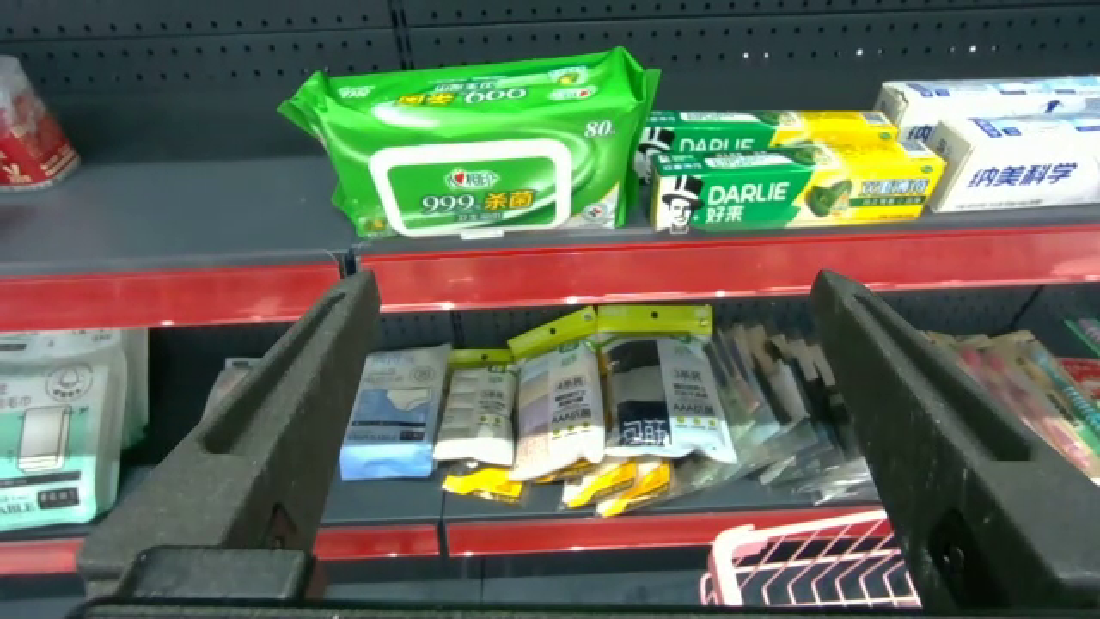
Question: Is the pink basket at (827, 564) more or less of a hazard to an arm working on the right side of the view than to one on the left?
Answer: more

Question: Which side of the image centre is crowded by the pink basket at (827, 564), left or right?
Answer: right

